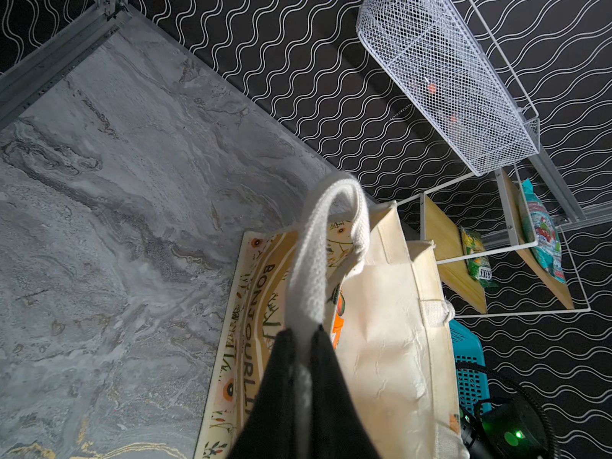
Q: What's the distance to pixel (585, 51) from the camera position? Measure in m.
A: It's 0.453 m away.
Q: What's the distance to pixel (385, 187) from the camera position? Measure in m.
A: It's 0.821 m away.
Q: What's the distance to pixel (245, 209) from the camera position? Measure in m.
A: It's 0.524 m away.
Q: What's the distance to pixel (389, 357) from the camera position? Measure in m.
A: It's 0.358 m away.
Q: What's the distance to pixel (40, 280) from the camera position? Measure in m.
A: It's 0.319 m away.
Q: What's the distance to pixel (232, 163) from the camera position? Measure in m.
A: It's 0.534 m away.
